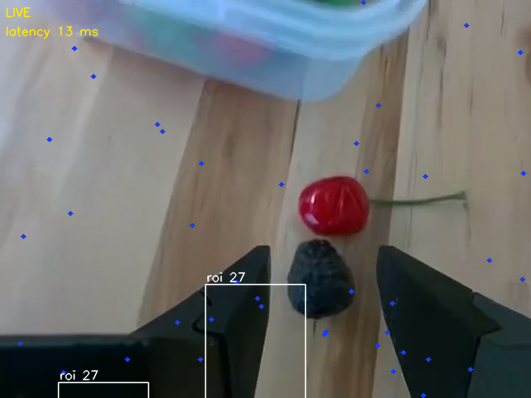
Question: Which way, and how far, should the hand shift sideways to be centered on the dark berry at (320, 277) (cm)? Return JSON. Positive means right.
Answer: {"right_cm": -0.3}

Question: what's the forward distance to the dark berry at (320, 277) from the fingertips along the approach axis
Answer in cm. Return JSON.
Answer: {"answer_cm": 0.8}

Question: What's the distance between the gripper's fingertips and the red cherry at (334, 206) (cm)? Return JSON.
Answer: {"answer_cm": 2.4}

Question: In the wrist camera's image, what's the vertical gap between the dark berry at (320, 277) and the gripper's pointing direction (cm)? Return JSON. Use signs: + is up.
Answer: {"up_cm": -1.0}

